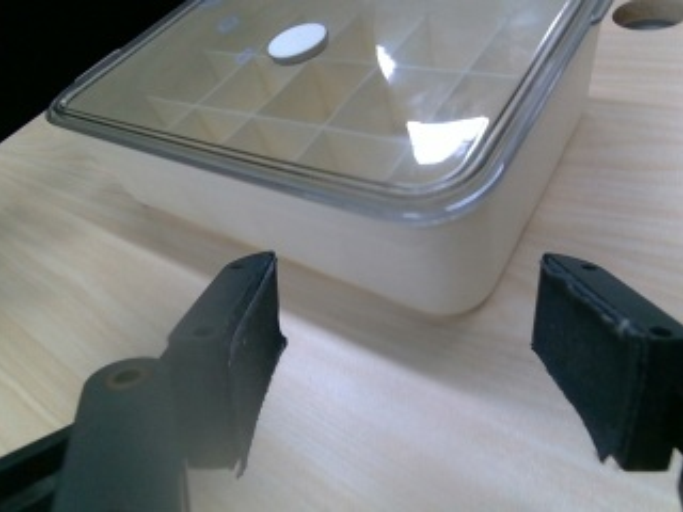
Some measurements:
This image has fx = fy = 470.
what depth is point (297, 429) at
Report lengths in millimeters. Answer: ~205 millimeters.
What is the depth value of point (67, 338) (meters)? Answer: ~0.287 meters.
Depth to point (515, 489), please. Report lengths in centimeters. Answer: ~16.5 centimeters.
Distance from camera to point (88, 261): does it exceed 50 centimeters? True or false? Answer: False.
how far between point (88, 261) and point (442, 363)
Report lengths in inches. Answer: ~10.1 inches.
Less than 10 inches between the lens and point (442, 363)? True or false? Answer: True.
